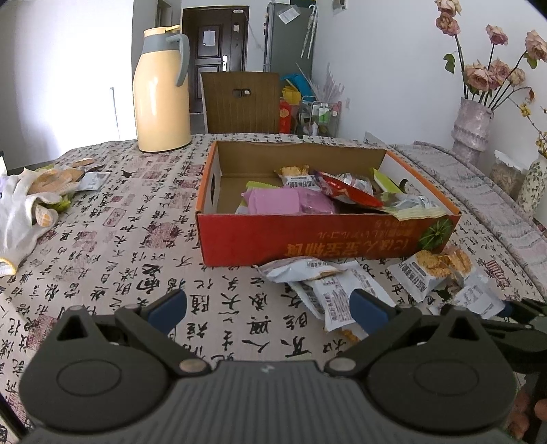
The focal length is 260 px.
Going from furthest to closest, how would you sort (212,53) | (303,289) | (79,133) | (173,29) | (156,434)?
1. (212,53)
2. (79,133)
3. (173,29)
4. (303,289)
5. (156,434)

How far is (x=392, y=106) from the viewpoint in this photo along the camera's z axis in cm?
120.9

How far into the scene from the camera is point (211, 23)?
3350 mm

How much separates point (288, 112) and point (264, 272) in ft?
6.201

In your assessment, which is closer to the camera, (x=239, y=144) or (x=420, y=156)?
(x=239, y=144)

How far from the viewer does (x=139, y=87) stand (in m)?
0.468

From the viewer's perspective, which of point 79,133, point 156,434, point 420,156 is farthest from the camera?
point 79,133

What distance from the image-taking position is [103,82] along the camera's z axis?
1975 mm

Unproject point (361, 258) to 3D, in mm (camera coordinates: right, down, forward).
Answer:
(114, 36, 297)

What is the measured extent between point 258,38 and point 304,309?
15.890 ft

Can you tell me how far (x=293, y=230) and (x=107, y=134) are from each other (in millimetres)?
2980

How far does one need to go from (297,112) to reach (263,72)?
1080 mm

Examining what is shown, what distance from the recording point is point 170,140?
1.804 feet

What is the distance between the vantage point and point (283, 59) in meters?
2.532

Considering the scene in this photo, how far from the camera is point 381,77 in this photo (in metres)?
1.259

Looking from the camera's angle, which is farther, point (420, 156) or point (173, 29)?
point (420, 156)

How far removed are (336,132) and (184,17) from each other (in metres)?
3.762

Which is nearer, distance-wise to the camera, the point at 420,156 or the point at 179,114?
the point at 179,114

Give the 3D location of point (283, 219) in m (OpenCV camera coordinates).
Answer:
(0.014, -0.008, 0.237)

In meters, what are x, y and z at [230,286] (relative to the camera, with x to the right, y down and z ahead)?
(-0.038, 0.059, 0.252)

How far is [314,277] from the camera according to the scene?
22.2 cm

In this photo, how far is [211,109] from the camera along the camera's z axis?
107.4 cm

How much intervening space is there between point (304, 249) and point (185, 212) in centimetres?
18.5
